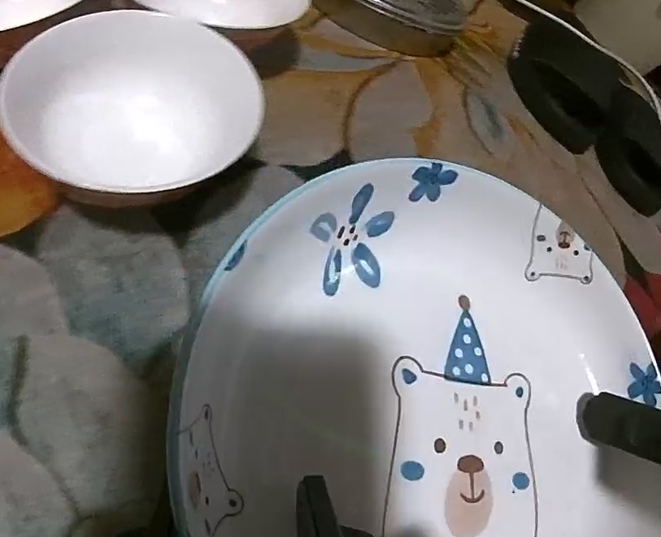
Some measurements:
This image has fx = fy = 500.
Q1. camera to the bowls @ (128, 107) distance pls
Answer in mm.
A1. About 214 mm.

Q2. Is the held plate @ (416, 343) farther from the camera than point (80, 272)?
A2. No.

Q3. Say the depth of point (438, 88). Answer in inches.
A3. About 14.0 in.

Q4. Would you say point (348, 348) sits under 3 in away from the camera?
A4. No.

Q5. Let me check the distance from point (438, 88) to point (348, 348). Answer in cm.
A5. About 27.5 cm.

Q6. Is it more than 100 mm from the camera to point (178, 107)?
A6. Yes.

